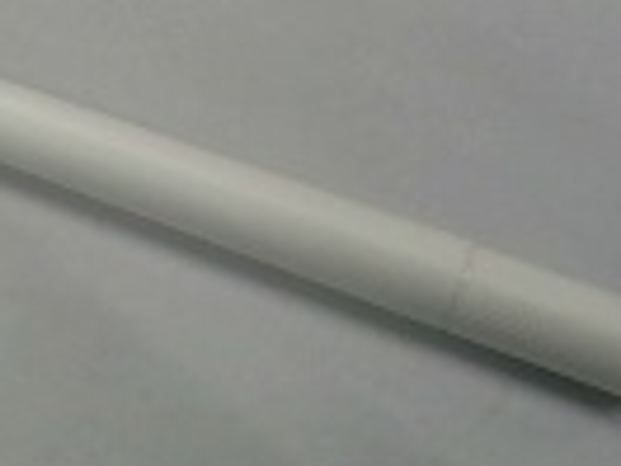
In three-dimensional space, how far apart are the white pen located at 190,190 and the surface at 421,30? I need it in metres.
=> 0.053 metres
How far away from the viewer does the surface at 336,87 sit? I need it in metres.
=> 0.170 metres
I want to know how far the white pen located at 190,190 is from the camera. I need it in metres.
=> 0.150 metres
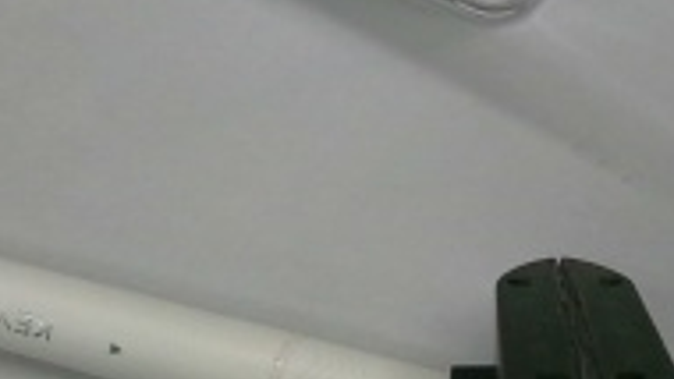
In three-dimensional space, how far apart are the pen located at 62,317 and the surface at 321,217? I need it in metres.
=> 0.040 metres
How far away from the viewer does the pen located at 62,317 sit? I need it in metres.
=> 0.118 metres
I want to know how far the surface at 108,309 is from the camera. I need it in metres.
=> 0.117 metres
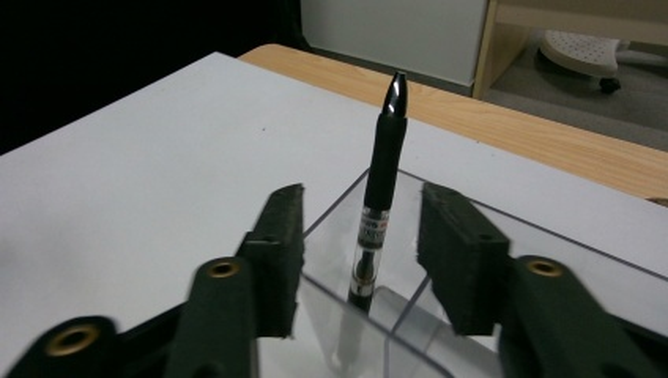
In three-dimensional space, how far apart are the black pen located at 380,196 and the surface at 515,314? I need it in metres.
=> 0.076 metres
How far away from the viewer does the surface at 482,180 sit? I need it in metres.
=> 0.271 metres
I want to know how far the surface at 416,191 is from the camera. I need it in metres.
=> 0.144 metres
